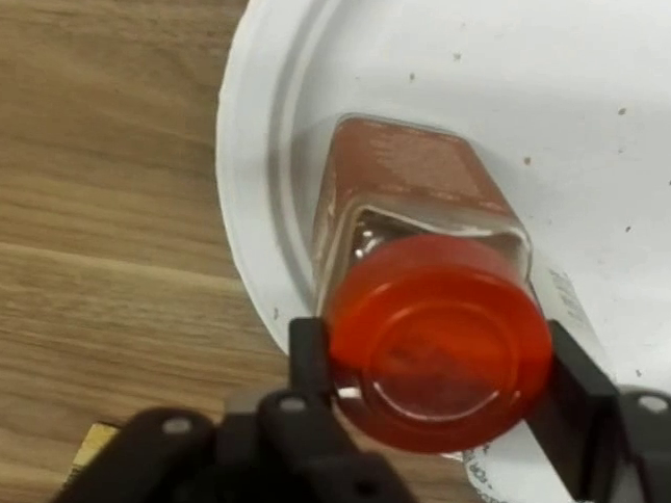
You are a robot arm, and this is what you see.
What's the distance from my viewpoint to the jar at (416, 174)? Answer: About 0.187 m.
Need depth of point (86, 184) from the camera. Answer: About 0.256 m.
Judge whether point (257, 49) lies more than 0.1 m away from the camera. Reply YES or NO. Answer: YES.
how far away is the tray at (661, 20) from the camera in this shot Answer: About 0.223 m.
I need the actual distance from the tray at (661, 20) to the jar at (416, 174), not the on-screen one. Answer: About 0.093 m.
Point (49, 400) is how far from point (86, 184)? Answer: About 0.098 m.
